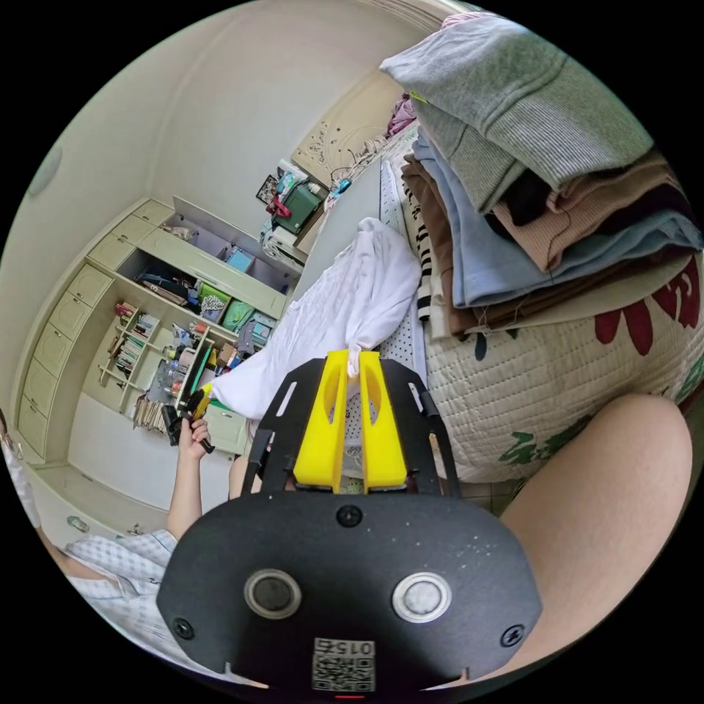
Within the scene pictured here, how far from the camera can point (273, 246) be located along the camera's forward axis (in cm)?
201.1

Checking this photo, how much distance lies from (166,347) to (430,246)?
113.64 inches

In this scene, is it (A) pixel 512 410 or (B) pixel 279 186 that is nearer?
(A) pixel 512 410

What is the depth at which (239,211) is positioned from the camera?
6.882ft

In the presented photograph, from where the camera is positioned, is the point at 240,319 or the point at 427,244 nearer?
the point at 427,244

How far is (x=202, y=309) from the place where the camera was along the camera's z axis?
2.045 meters

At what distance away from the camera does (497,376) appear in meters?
0.146

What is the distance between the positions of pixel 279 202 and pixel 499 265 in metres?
2.381

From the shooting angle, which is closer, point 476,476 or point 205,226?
point 476,476

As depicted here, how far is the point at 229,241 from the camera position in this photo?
2485 mm

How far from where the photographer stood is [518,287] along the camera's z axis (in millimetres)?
109

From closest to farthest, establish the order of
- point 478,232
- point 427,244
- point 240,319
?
point 478,232 → point 427,244 → point 240,319

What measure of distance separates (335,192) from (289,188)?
58.1 centimetres

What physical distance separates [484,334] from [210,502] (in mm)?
3169

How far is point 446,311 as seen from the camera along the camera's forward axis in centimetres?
17.4

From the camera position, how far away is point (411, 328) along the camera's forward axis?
0.691ft

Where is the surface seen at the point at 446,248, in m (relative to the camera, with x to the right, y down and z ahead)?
(0.099, -0.112, 0.180)

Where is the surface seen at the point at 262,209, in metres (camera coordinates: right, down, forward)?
(-1.098, -1.887, 2.097)

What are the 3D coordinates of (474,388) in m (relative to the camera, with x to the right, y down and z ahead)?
(0.108, 0.025, 0.160)

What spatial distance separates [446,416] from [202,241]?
3572 millimetres

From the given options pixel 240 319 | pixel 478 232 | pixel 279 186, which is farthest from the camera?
pixel 240 319

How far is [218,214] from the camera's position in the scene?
208.6 centimetres

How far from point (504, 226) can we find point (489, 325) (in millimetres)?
82
